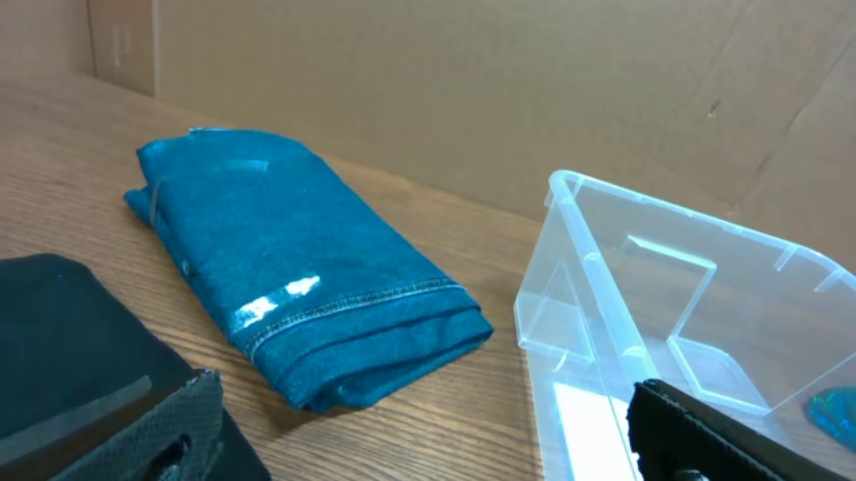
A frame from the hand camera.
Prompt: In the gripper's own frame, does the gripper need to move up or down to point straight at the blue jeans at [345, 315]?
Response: down

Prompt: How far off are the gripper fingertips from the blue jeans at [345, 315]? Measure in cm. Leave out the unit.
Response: 20.1

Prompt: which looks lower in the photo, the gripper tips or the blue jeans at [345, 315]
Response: the gripper tips

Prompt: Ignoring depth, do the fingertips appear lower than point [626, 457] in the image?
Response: no

